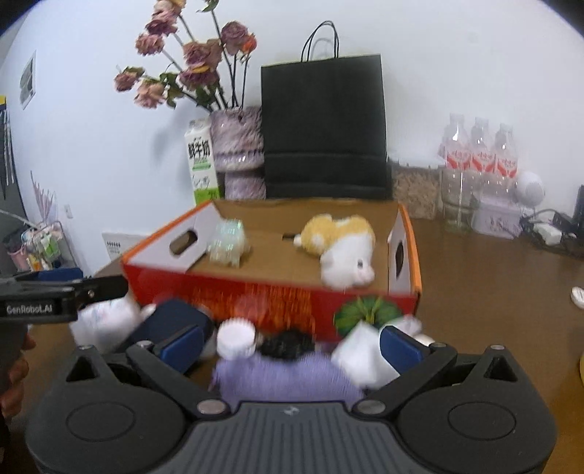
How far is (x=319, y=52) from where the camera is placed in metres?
0.48

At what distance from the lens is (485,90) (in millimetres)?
386

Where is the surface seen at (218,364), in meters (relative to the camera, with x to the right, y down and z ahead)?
(-0.067, 0.091, 0.227)

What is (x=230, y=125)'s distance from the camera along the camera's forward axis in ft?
1.70

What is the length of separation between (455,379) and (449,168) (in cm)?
51.0

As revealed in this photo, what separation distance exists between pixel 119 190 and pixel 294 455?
1.18 metres

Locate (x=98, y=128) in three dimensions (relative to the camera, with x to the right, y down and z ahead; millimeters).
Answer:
(-800, -553, 800)

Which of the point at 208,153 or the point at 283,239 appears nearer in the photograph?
the point at 283,239

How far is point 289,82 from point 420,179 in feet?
1.05

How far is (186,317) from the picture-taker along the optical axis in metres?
0.23

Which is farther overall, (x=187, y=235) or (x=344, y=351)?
(x=187, y=235)

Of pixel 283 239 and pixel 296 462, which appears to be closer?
pixel 296 462

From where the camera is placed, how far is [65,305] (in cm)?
12.2

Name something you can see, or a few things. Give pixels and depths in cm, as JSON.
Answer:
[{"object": "white ribbed cap", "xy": [236, 339], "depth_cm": 24.1}]

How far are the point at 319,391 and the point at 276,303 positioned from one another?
0.291ft

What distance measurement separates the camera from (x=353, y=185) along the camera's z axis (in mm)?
510

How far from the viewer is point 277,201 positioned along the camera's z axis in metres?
0.43

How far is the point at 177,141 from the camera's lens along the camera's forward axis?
72.2 cm
